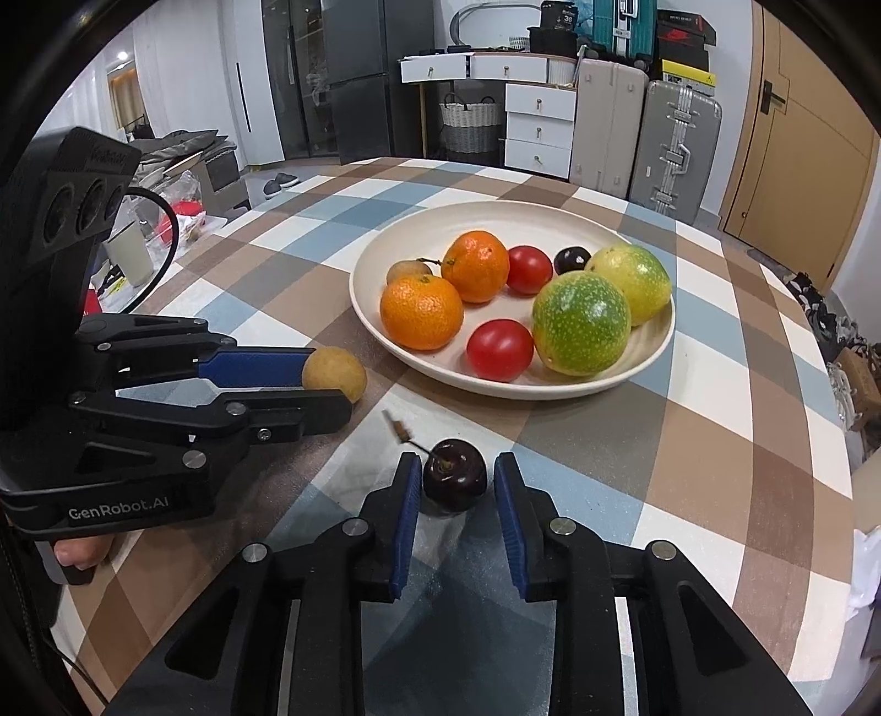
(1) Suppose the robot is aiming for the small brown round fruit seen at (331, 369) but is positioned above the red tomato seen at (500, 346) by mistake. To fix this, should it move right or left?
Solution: Left
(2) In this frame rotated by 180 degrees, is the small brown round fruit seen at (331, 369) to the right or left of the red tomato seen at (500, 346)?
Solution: Right
